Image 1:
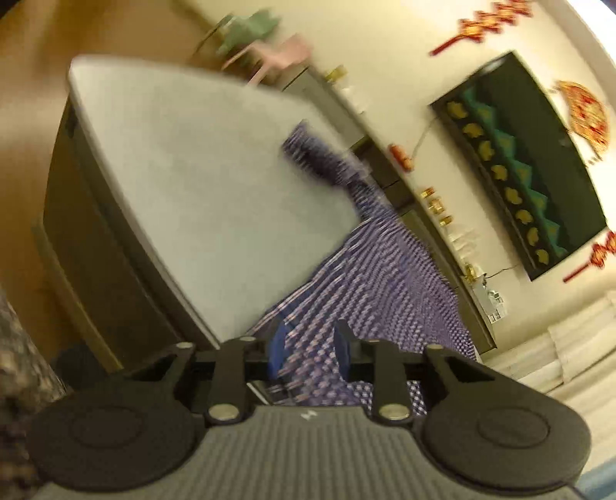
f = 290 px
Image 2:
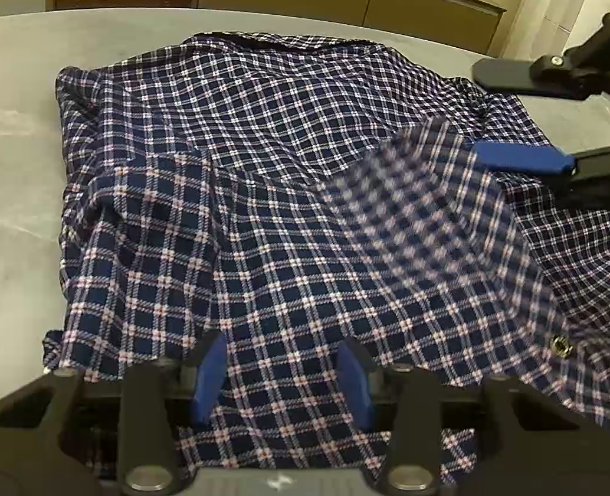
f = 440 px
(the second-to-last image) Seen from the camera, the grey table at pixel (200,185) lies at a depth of 0.3 m.
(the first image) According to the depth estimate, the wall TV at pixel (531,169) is 1.3 m from the camera.
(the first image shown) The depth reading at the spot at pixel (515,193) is 1.4 m.
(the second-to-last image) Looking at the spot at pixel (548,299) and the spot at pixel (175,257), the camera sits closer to the spot at pixel (175,257).
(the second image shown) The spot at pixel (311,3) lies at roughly 1.2 m from the camera.
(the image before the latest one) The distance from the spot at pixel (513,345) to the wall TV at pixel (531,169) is 1.3 m.
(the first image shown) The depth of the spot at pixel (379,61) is 1.6 m.
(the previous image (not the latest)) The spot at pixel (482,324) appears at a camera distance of 1.6 m.
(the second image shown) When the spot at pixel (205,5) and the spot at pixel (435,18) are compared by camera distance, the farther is the spot at pixel (435,18).
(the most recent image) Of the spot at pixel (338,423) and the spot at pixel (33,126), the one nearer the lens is the spot at pixel (338,423).
